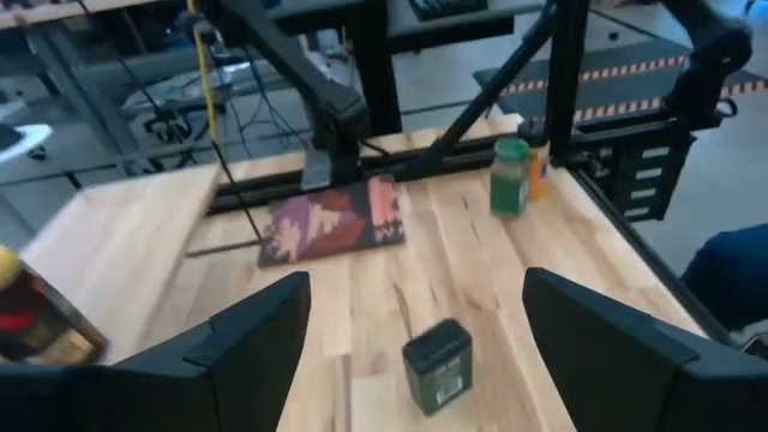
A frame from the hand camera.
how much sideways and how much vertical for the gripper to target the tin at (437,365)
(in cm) 3.1 centimeters to the right, 16.8 centimeters down
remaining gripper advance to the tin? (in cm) 16.6 centimeters
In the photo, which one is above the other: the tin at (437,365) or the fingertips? the fingertips
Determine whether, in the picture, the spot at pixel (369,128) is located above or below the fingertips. above
